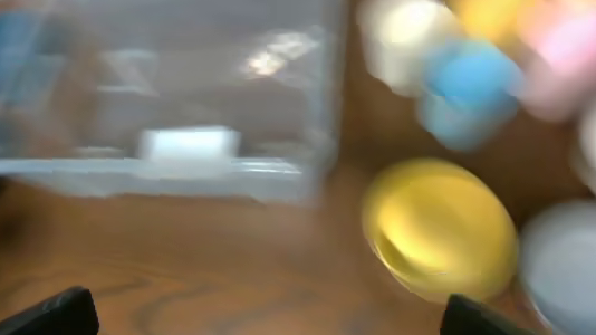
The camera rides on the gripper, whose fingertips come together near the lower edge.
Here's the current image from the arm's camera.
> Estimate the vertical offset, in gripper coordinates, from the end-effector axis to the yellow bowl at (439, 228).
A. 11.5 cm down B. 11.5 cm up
A. 11.5 cm down
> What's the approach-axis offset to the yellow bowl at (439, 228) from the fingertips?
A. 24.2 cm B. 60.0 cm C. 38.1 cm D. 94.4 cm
A. 24.2 cm
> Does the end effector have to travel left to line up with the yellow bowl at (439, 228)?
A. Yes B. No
B. No
